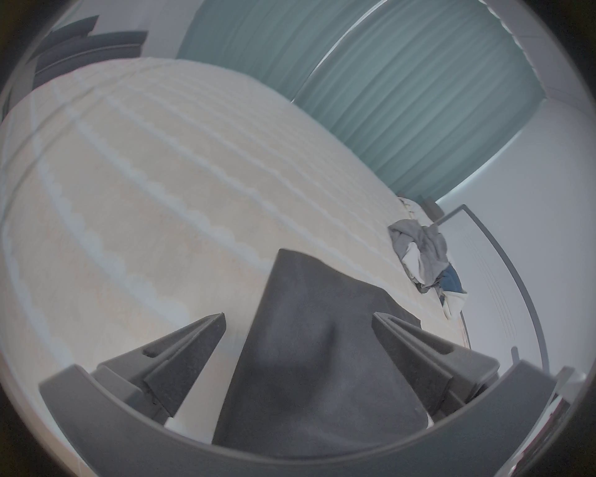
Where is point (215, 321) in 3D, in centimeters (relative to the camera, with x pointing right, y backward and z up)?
(-4.5, -7.6, -4.5)

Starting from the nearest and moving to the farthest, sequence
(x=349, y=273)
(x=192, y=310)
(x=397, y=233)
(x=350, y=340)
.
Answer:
(x=192, y=310)
(x=350, y=340)
(x=349, y=273)
(x=397, y=233)

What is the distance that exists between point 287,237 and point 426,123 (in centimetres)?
165.5

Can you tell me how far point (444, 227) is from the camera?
1069 millimetres

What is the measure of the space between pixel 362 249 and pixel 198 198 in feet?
0.904

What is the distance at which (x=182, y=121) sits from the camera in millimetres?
189

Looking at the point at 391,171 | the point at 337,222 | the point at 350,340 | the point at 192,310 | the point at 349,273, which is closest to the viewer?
the point at 192,310

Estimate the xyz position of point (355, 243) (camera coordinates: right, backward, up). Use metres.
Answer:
(0.108, -0.290, -0.007)

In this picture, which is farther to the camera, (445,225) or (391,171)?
(391,171)

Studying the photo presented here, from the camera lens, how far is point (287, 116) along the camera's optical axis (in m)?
0.539

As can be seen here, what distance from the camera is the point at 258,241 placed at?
0.543ft

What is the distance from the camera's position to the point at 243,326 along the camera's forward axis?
4.47 inches

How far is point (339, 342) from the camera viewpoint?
13.2 centimetres

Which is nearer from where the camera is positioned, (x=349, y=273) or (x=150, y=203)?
(x=150, y=203)

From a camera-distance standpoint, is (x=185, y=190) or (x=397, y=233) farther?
(x=397, y=233)

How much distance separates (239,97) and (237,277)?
22.35 inches

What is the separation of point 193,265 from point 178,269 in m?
0.013

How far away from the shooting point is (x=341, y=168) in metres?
0.525

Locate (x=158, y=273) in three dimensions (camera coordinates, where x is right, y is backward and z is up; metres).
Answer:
(-0.102, -0.095, -0.026)

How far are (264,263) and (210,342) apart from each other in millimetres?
92

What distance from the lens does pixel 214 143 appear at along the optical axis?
8.14 inches

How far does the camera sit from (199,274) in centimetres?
11.4

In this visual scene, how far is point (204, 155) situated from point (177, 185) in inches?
2.83
